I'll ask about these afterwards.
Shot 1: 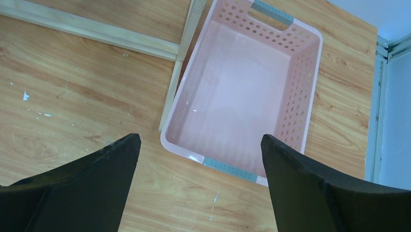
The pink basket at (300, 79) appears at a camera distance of 425 millimeters.
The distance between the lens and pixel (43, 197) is 65 millimeters.
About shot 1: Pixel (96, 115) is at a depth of 366 millimeters.
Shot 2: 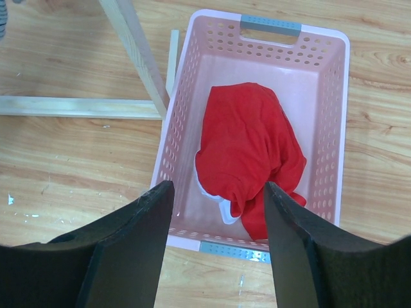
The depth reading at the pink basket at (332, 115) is 343 millimeters.
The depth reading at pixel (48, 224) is 386 millimeters.
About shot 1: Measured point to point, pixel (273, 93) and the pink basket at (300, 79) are 58 millimeters apart.
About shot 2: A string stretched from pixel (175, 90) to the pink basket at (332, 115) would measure 201 millimeters.
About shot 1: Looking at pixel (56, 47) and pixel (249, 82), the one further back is pixel (249, 82).
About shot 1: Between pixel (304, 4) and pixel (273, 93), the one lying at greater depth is pixel (304, 4).
